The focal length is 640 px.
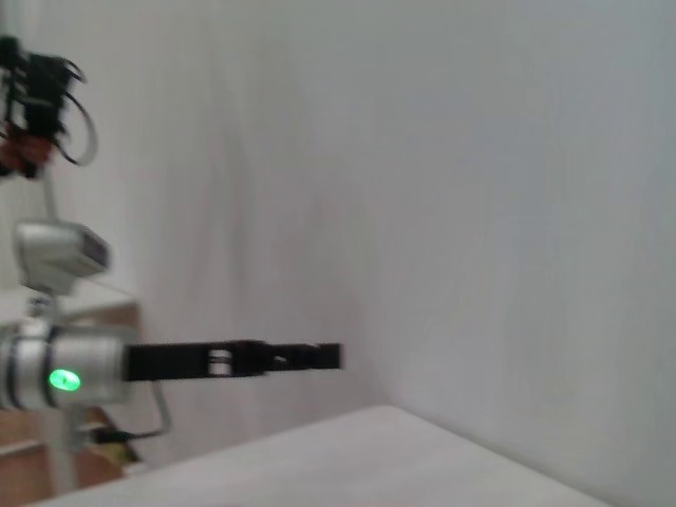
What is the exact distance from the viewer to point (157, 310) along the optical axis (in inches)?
59.73

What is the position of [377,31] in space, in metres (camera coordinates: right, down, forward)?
(0.036, -0.251, 0.720)

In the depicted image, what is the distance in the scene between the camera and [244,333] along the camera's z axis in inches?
44.47

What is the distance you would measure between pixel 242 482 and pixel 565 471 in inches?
12.15

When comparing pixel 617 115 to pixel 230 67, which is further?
pixel 230 67

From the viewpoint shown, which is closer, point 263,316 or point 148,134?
point 263,316

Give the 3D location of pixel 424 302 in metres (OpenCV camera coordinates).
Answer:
(0.089, 0.054, 0.721)

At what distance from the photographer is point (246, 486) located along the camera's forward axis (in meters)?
0.631

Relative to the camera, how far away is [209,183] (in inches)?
45.92

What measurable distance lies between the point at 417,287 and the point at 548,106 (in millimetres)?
257

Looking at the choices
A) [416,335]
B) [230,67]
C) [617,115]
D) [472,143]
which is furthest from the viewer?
[230,67]

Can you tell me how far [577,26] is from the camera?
0.517m

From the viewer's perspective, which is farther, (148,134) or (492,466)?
(148,134)

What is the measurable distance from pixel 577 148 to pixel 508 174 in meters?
0.076

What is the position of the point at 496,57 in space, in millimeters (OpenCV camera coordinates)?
(139, -180, 588)

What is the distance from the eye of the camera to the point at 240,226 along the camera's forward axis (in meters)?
1.086

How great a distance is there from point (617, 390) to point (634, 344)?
0.045 metres

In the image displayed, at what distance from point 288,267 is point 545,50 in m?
0.529

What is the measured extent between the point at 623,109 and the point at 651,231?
9.6 cm

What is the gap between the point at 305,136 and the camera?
34.47 inches

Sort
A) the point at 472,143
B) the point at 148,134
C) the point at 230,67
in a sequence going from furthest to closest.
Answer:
the point at 148,134, the point at 230,67, the point at 472,143

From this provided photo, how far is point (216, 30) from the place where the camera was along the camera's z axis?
3.462ft

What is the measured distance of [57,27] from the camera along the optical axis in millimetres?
1916
